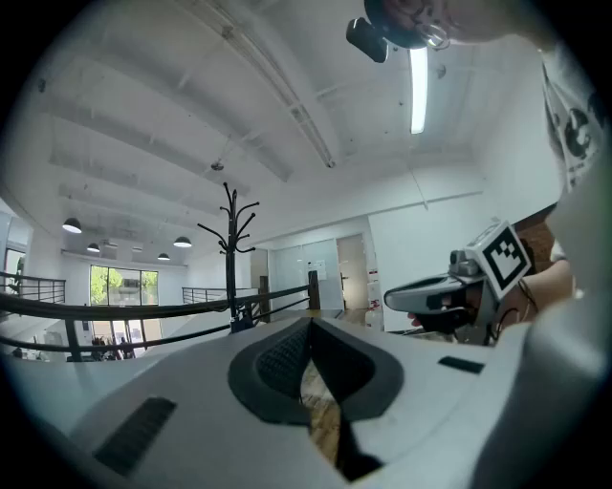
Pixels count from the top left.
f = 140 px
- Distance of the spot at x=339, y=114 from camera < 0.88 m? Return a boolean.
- false
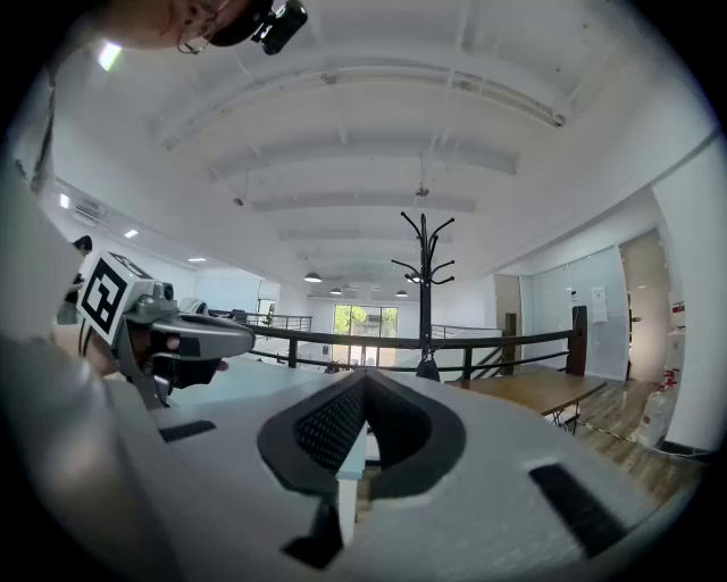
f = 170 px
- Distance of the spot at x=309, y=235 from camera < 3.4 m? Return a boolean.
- false
